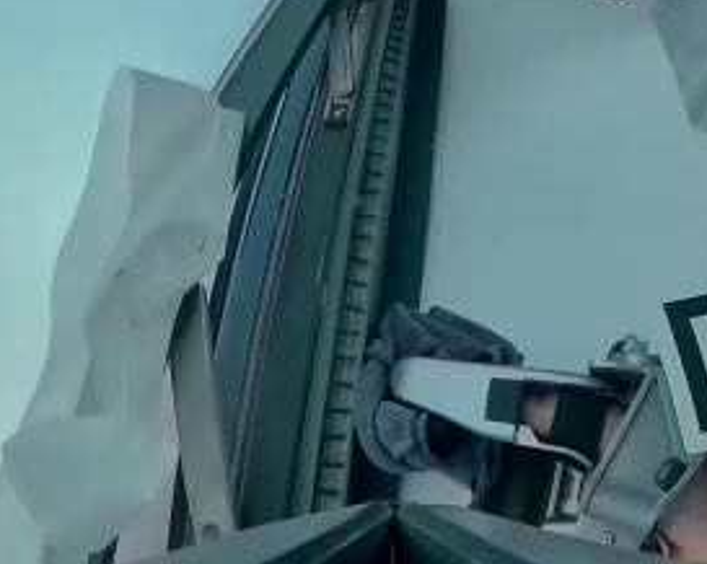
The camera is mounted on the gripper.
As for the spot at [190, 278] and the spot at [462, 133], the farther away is the spot at [462, 133].
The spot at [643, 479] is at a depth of 10.2 centimeters.
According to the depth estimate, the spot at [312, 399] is 21.3 centimeters from the camera.
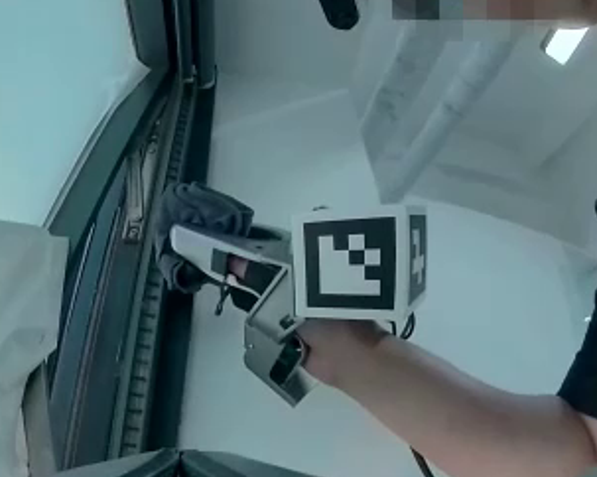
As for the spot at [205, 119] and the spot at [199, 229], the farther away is the spot at [205, 119].
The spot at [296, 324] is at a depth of 19.1 centimeters.
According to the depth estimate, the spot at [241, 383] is 28.9 centimeters from the camera.
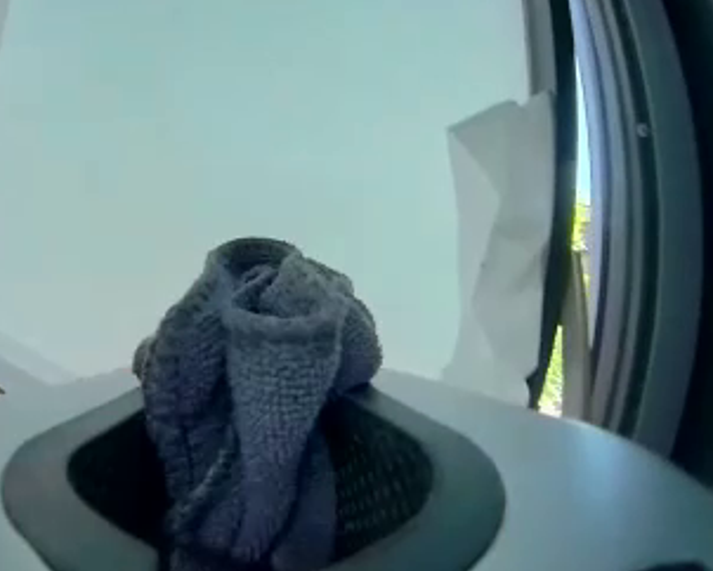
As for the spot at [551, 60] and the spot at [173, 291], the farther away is the spot at [173, 291].
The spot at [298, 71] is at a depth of 29.9 centimeters.
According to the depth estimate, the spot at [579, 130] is 26.3 centimeters from the camera.
